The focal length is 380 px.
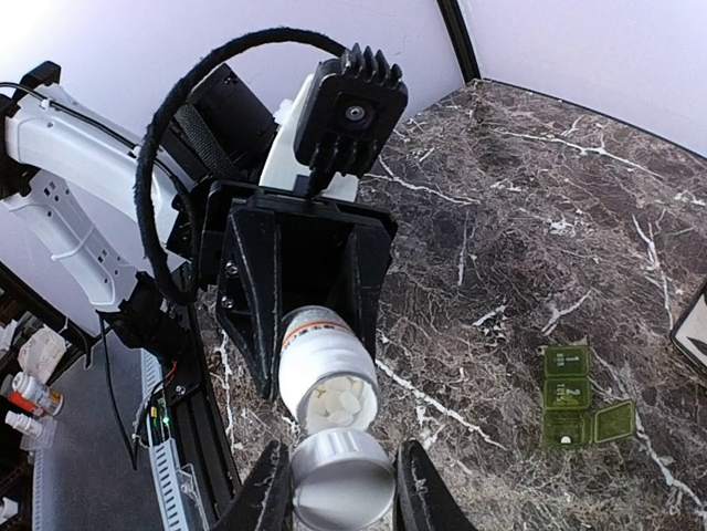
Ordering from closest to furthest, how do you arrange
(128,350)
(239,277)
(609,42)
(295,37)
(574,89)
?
(295,37) < (239,277) < (609,42) < (574,89) < (128,350)

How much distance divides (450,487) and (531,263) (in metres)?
0.244

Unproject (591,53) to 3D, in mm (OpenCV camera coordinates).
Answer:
(387, -331, 437)

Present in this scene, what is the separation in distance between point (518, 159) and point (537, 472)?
16.18 inches

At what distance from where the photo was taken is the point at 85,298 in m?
0.634

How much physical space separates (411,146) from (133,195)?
0.478 metres

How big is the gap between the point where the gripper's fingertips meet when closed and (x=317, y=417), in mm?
16

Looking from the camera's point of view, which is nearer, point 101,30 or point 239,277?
point 239,277

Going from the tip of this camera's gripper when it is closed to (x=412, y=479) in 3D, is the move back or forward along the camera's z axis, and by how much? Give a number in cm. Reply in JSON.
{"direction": "back", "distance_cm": 2.0}

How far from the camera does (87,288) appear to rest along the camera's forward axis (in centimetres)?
38.6

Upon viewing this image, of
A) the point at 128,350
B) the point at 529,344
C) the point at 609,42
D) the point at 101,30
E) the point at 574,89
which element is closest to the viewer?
the point at 529,344

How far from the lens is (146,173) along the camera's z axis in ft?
0.403

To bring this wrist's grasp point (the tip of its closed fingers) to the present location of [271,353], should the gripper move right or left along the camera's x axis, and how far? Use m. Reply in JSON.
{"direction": "left", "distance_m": 0.026}

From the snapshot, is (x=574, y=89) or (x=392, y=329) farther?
(x=574, y=89)

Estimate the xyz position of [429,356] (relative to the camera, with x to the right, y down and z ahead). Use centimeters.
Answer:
(8.6, 9.0, 36.6)

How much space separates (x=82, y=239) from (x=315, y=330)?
370 millimetres

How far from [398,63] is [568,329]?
59.4 cm

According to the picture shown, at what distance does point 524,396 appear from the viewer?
0.296m

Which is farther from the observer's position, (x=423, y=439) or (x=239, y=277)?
(x=423, y=439)

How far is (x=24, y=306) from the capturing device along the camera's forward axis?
55.5cm

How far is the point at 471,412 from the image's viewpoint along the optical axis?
310mm

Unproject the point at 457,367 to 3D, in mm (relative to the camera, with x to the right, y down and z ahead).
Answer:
(110, 97, 344)

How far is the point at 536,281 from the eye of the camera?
1.189 ft

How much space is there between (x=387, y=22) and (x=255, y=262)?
2.197ft

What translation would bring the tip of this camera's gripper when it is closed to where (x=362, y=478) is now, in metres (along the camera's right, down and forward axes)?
(0.005, 0.001, -0.009)

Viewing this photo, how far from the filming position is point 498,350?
336 millimetres

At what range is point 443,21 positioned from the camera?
2.162 feet
